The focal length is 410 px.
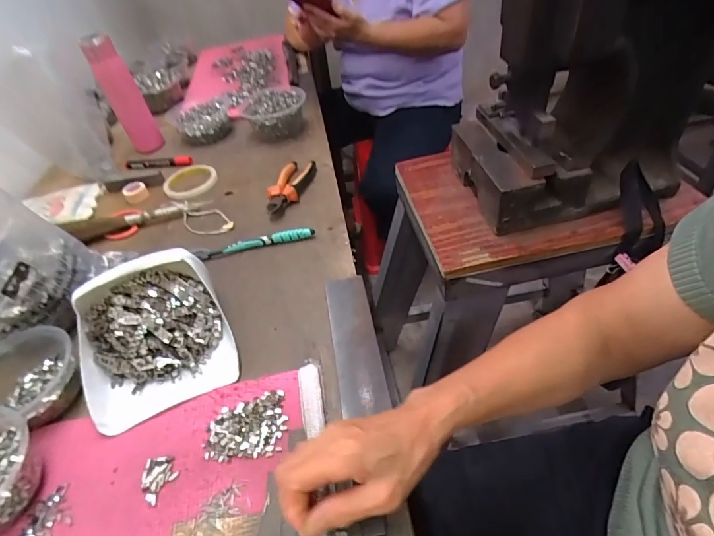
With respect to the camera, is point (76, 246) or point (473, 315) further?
point (473, 315)

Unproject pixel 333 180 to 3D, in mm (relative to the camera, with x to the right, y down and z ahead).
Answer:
(-41, -155, 722)

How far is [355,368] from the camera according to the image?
431mm

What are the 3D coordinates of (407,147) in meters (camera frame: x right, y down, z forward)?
(0.174, -0.415, 1.407)

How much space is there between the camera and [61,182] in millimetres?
868

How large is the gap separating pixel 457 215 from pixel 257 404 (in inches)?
16.44

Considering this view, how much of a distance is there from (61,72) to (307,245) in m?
0.578

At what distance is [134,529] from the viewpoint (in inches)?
13.67

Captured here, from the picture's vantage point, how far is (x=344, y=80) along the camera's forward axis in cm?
129.2

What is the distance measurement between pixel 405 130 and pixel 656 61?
0.865 metres

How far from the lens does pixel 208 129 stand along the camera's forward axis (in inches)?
33.65

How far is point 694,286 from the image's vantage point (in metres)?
0.283

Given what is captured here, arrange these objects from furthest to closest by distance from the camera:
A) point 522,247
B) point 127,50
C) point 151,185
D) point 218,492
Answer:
point 127,50
point 151,185
point 522,247
point 218,492

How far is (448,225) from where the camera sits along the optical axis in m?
0.635

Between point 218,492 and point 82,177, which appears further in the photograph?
point 82,177

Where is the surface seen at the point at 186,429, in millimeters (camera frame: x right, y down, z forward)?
(-169, 160, 405)

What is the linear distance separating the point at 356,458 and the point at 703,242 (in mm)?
281

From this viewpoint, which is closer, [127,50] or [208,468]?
[208,468]

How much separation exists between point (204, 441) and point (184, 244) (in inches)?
14.39

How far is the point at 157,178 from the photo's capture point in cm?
76.1

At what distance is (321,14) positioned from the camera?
0.980m

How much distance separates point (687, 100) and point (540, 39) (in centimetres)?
26.1

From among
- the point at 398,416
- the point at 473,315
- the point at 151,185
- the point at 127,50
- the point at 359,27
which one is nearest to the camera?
the point at 398,416
